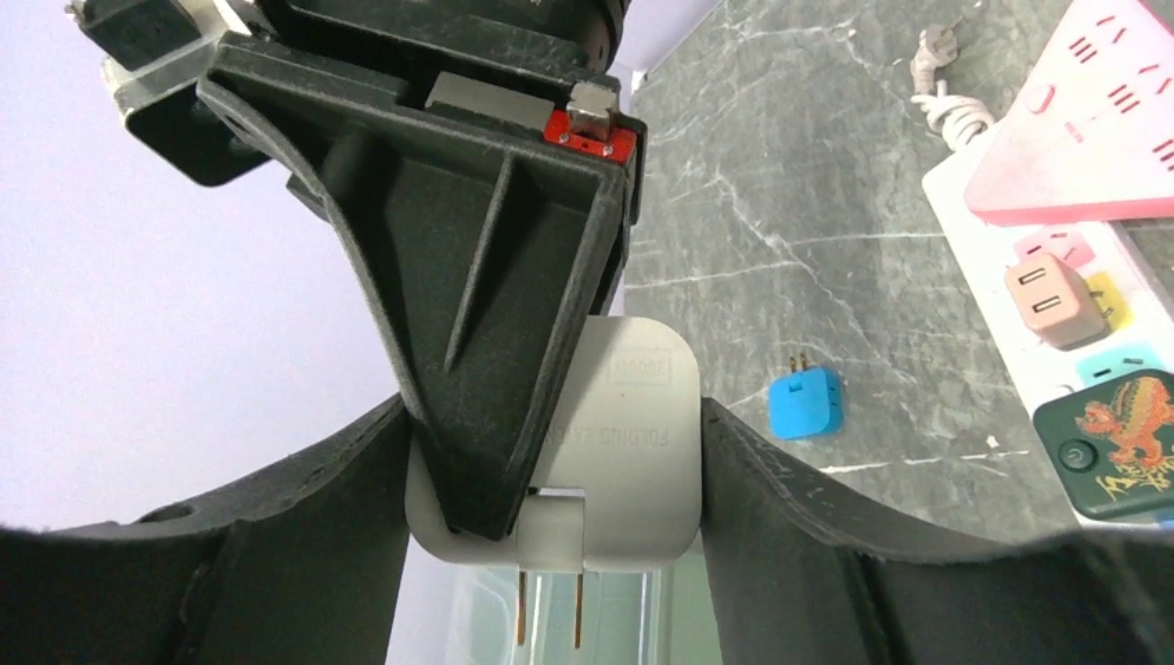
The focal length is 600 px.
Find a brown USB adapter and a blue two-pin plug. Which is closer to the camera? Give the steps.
Brown USB adapter: pixel (1045, 284), depth ≈ 31.0 cm
Blue two-pin plug: pixel (805, 401), depth ≈ 50.9 cm
Depths: 31.0 < 50.9
Answer: brown USB adapter
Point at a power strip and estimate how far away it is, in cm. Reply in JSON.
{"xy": [1050, 373], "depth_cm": 34.0}
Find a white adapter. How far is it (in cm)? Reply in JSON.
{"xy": [609, 518], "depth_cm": 12.6}
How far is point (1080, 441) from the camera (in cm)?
27.3
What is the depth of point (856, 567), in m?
0.060
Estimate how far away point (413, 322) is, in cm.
13.0
